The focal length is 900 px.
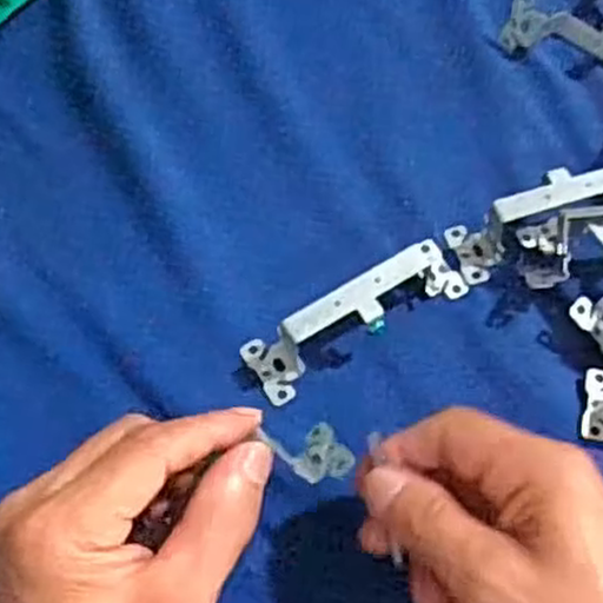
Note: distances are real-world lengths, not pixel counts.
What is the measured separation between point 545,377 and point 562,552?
0.415 ft

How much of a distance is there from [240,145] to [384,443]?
0.20 metres

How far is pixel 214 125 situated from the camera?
46.9 centimetres

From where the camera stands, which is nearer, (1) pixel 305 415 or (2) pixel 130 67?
(1) pixel 305 415

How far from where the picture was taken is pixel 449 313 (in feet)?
1.35

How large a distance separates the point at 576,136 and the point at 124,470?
11.38 inches

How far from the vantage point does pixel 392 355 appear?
0.41 m

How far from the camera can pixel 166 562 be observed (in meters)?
0.29

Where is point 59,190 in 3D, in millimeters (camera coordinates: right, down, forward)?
(-119, -55, 451)

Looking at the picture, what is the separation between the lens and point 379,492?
0.32 meters

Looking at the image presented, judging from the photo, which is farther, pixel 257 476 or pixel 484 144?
pixel 484 144

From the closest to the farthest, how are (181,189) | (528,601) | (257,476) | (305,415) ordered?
(528,601) → (257,476) → (305,415) → (181,189)

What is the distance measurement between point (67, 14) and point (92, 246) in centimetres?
15.5

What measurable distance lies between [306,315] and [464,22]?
207 millimetres

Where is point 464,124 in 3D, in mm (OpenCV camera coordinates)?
(83, -91, 455)

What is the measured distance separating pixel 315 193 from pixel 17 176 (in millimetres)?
148

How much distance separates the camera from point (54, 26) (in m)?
0.50

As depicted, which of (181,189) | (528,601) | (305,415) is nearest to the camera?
(528,601)

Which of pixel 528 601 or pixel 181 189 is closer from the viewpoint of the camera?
pixel 528 601

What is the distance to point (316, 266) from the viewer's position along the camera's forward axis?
0.43 m

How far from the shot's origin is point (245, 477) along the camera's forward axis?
310 mm

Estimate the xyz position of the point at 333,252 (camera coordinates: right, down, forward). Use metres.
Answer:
(0.016, -0.023, 0.430)

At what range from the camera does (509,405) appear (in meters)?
0.39
